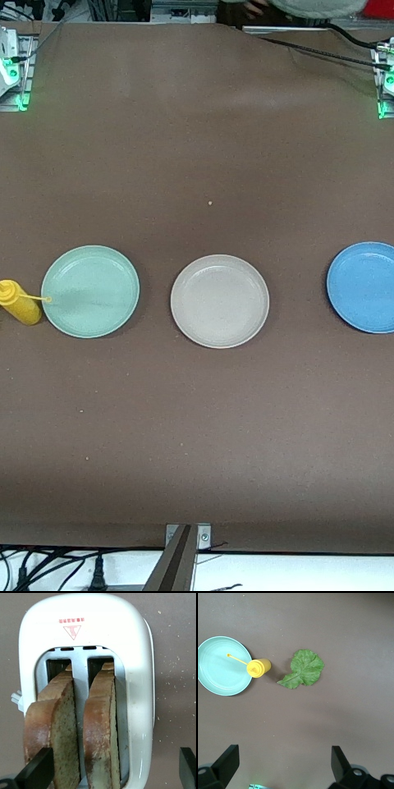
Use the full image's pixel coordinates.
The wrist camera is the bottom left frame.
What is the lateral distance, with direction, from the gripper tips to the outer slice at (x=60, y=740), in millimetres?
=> 46 mm left.
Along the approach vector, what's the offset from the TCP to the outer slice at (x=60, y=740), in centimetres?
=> About 0.7 cm.
